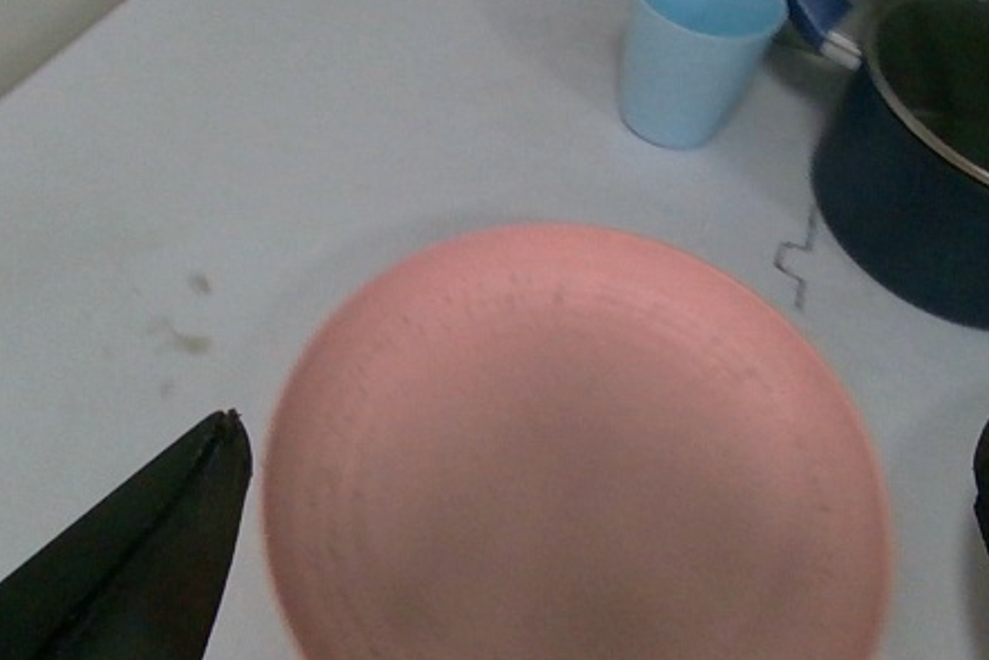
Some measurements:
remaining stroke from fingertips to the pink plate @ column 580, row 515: 16.4 cm
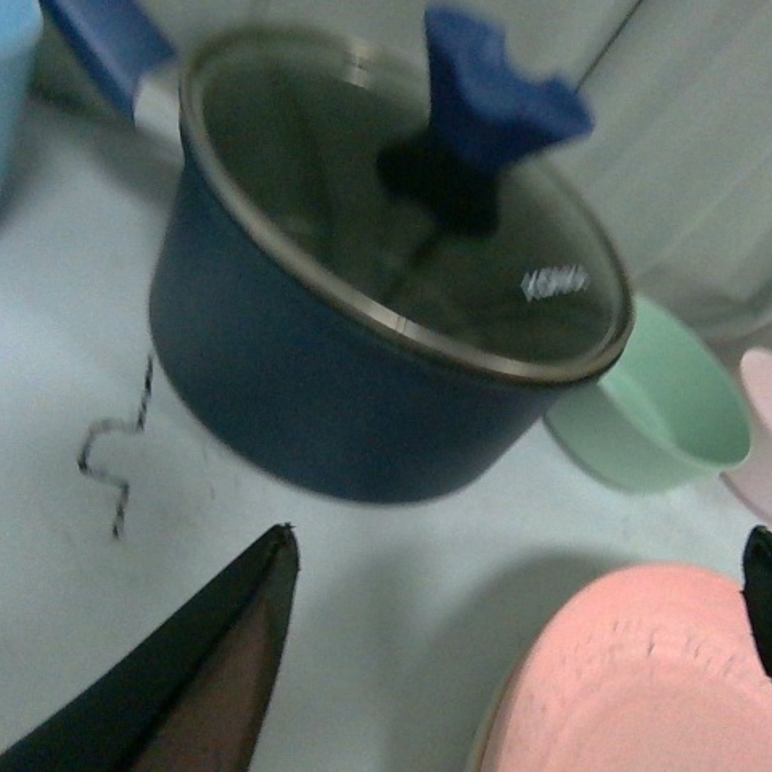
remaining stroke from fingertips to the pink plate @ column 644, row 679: 7.1 cm
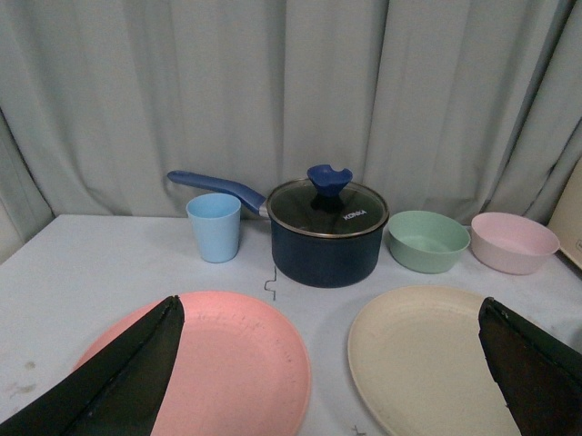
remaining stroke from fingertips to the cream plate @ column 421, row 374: 16.7 cm
